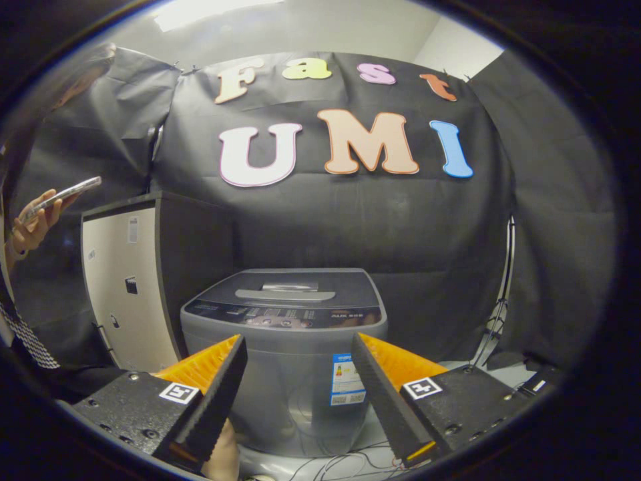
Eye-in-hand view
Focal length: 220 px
Q: From where this photo was taken, how far away is the spot at pixel column 165, row 169?
(1) 140.2 centimeters
(2) 40.8 centimeters
(3) 75.7 centimeters
A: (2)
Q: What's the distance to the grey top-loading washing machine at column 283, row 353 from the camera position?
(1) 39.5 centimeters
(2) 20.7 centimeters
A: (2)
Q: Of the two, the spot at pixel column 431, row 176 and the spot at pixel column 291, row 364, which one is farther back?
(1) the spot at pixel column 431, row 176
(2) the spot at pixel column 291, row 364
A: (1)
Q: What is the depth value of the spot at pixel column 396, row 163?
(1) 41.8 centimeters
(2) 77.3 centimeters
A: (1)
Q: Guess how far the spot at pixel column 163, row 130 is from the lens.
(1) 39.7 centimeters
(2) 81.2 centimeters
A: (1)
Q: What's the spatial distance between the grey top-loading washing machine at column 283, row 353 and the spot at pixel column 163, row 130?
(1) 23.1 centimeters
(2) 64.1 centimeters
(3) 38.5 centimeters
(4) 106.6 centimeters
A: (2)
Q: At what distance from the camera does the spot at pixel column 449, row 230 appear?
(1) 77.7 centimeters
(2) 41.0 centimeters
A: (2)
